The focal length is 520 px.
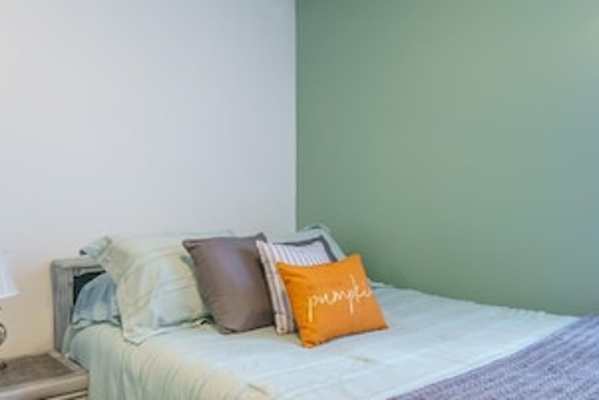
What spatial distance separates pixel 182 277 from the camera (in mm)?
2175

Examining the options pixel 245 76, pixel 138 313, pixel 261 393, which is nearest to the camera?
pixel 261 393

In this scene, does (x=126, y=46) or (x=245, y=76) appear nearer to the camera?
(x=126, y=46)

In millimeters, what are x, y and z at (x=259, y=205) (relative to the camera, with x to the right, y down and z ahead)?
(-253, 40, 3287)

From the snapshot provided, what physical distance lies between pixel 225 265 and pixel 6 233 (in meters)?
1.01

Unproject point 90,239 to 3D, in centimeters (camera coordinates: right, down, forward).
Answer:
(-103, 20, 254)

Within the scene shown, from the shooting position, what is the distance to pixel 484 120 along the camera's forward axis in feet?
8.32

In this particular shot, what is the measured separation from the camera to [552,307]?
2318mm

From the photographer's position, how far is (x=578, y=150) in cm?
224

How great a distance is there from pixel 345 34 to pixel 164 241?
1.71 meters

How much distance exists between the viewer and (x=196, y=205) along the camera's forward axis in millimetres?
2962

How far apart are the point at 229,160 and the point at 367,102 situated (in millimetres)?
878

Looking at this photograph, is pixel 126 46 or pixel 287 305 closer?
pixel 287 305

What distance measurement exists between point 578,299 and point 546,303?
0.13m

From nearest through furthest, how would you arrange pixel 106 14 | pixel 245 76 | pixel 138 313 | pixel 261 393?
pixel 261 393, pixel 138 313, pixel 106 14, pixel 245 76

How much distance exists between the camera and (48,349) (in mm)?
2382

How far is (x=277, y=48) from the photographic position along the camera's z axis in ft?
11.2

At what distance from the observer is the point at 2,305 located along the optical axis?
227 centimetres

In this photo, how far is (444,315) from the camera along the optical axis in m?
2.24

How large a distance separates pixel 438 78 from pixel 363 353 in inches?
62.5

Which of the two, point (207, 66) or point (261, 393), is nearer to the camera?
point (261, 393)

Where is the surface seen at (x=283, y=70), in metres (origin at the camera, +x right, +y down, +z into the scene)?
(-0.11, -0.84, 3.43)

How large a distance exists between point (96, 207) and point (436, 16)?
198 centimetres
